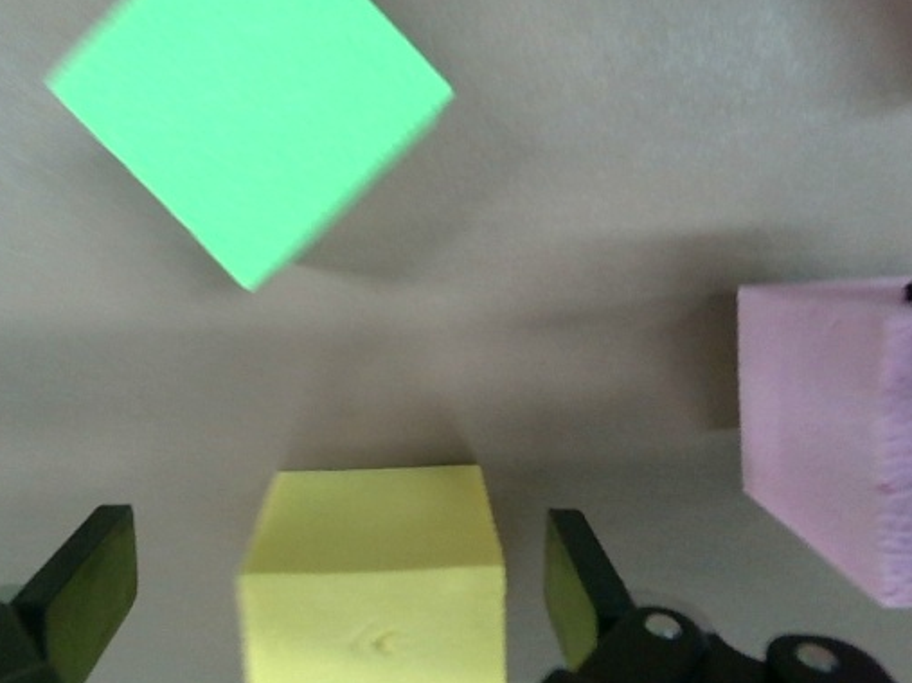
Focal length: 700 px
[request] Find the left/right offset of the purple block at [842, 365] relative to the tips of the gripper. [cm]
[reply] 10.7 centimetres right to line up with the purple block at [842, 365].
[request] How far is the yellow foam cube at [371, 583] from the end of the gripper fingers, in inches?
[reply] The fingertips are 0.5 inches from the yellow foam cube at [371, 583].
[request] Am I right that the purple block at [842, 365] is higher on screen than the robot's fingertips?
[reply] Yes.
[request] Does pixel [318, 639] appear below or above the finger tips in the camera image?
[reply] Pixel [318, 639] appears below the finger tips in the camera image.
